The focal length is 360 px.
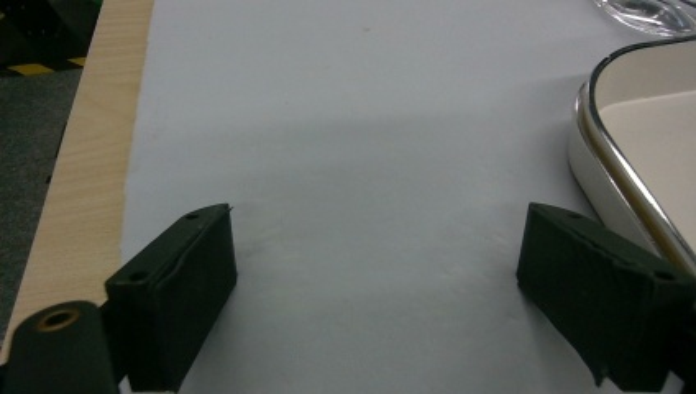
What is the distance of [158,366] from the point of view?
0.202 ft

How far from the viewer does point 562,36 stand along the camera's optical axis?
0.15 meters

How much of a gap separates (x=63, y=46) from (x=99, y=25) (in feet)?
4.08

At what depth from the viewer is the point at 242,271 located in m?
0.10

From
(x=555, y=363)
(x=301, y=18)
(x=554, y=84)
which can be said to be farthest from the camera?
(x=301, y=18)

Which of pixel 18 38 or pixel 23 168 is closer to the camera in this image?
pixel 23 168

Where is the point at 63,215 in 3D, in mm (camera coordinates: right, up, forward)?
(-106, -7, 132)

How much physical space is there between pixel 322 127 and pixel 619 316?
99 mm

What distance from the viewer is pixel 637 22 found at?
153mm

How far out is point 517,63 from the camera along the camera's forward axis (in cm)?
14.3

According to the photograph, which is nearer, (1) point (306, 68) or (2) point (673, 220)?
(2) point (673, 220)

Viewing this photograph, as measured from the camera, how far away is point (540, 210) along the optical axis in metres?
0.08

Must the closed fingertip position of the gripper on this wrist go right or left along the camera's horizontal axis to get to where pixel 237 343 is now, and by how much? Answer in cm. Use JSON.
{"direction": "left", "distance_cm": 4.0}

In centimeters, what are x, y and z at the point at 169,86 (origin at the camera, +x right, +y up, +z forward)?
(-6.9, 4.3, 13.9)

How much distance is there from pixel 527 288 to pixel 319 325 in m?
0.06

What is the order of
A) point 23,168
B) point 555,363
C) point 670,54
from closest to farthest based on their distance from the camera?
point 555,363 → point 670,54 → point 23,168

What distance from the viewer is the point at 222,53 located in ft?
0.48

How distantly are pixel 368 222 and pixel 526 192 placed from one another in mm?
52

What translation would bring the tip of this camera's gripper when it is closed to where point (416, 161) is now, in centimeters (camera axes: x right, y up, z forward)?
(1.3, 1.8, 0.9)

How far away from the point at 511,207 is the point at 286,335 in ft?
0.26

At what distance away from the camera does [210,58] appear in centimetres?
14.6

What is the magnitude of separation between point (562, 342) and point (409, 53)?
11.6 cm

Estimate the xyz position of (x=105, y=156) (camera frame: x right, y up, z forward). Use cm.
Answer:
(-9.9, 1.6, 14.5)

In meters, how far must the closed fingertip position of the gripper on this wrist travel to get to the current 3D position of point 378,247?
0.01

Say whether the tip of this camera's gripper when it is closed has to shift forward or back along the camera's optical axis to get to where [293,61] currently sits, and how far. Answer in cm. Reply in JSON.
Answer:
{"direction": "forward", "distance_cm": 3.2}

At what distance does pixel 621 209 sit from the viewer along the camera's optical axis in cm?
9.0

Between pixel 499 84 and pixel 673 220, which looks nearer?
pixel 673 220
